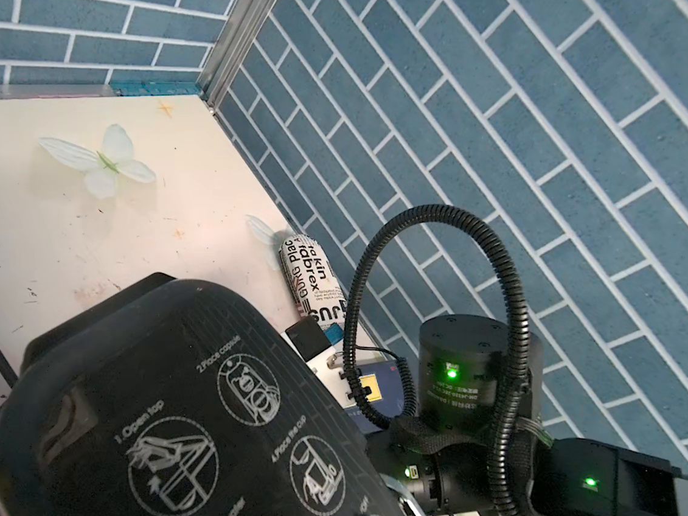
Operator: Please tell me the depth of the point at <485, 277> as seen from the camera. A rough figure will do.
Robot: roughly 553 mm
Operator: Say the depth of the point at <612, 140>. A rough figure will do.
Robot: roughly 460 mm
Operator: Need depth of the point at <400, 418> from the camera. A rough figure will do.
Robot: roughly 270 mm
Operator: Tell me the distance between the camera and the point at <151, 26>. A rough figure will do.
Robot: roughly 485 mm
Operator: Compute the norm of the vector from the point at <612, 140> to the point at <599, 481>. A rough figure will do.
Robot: roughly 328 mm
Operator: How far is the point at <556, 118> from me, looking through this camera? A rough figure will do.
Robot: roughly 474 mm
